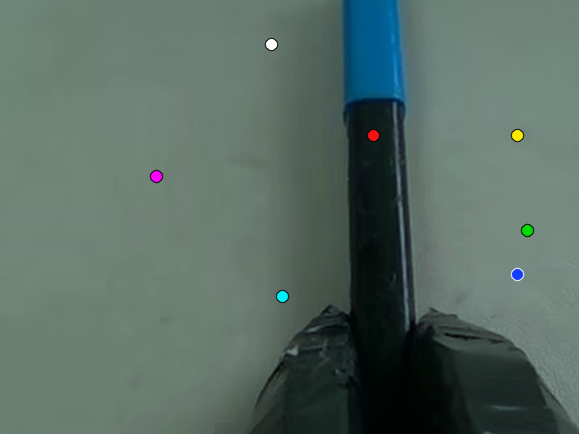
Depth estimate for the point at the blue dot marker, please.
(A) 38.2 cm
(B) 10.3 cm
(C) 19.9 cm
(B) 10.3 cm
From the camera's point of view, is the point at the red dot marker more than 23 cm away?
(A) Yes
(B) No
(B) No
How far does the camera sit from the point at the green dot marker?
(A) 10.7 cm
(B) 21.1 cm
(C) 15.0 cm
(A) 10.7 cm
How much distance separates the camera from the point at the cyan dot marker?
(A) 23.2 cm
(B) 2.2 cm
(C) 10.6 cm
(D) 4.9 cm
(C) 10.6 cm
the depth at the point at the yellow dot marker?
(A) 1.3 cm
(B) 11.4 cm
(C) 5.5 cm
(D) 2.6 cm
(B) 11.4 cm
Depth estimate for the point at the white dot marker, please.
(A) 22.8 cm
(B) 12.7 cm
(B) 12.7 cm
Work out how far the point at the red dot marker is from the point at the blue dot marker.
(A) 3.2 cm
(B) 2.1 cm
(A) 3.2 cm
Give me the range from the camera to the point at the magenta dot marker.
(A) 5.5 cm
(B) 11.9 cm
(B) 11.9 cm
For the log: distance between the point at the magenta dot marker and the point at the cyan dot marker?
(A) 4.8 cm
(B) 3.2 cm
(B) 3.2 cm
